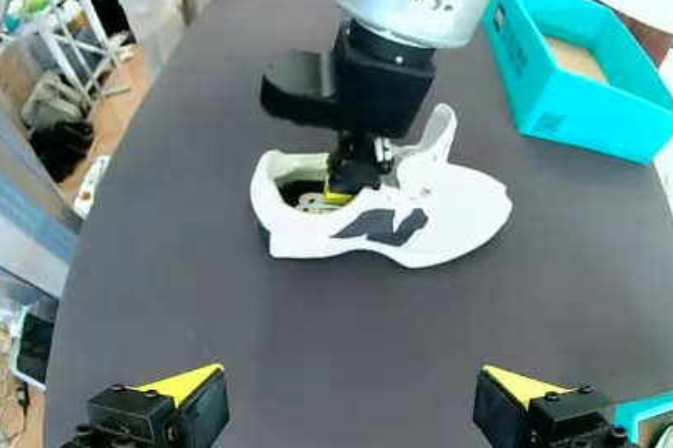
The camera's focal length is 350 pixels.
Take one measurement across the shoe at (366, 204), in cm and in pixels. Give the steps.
Actual size ≈ 24.6 cm
Edges: (267, 231), (481, 173)
Apparent size = √((481 − 267)² + (231 − 173)²) = 222 px
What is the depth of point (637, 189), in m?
0.459
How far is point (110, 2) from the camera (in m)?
1.558
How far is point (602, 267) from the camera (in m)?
0.400
